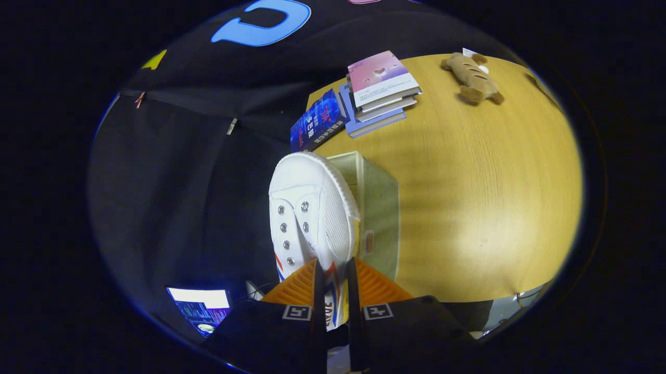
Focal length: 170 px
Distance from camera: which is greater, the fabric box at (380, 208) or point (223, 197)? Point (223, 197), it's more distant.
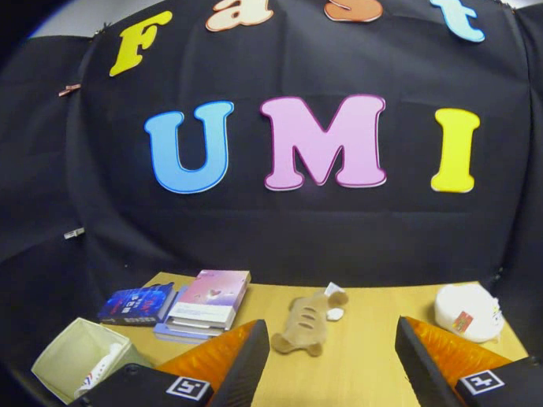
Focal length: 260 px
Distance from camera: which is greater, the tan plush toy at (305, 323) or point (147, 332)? Point (147, 332), it's more distant.
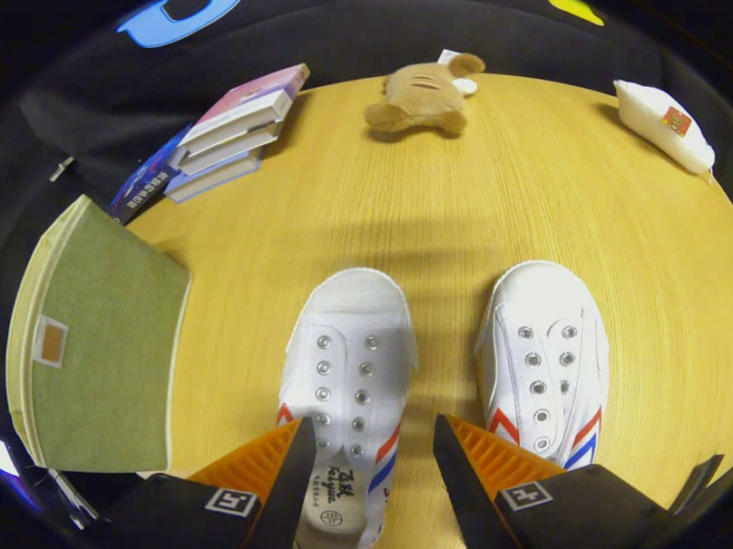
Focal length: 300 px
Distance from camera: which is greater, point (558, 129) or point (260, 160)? Point (260, 160), it's more distant.
